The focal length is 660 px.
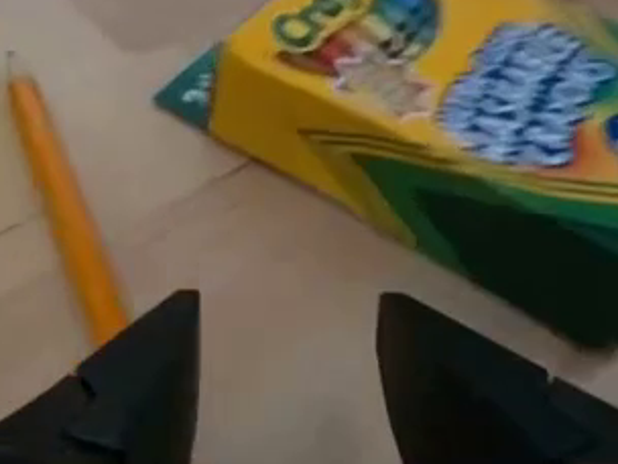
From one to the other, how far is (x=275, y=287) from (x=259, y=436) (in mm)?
31

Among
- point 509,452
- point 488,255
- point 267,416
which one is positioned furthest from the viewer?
point 488,255

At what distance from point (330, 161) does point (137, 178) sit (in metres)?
0.04

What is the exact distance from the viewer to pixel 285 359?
0.411 ft

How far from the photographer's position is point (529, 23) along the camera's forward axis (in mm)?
161

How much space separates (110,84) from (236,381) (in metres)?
0.08

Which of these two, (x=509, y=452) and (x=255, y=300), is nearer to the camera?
(x=509, y=452)

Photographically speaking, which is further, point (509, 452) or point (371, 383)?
point (371, 383)

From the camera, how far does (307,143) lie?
144 mm

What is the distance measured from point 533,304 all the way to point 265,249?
0.186 feet

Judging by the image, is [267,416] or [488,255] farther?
[488,255]

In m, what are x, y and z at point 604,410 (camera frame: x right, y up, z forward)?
(0.030, -0.018, 0.071)

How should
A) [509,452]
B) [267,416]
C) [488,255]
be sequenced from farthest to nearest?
1. [488,255]
2. [267,416]
3. [509,452]

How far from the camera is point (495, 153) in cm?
13.3

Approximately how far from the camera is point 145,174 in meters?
0.14

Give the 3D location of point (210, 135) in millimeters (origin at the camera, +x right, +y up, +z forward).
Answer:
(-24, 23, 155)

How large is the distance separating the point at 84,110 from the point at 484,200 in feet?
0.30

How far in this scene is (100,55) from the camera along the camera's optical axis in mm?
163

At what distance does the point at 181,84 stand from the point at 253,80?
0.106 feet

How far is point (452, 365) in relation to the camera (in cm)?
7.9

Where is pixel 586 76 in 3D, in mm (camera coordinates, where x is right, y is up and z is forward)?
(61, 35, 153)

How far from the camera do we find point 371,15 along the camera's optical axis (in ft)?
0.50

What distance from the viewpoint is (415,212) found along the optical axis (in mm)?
142
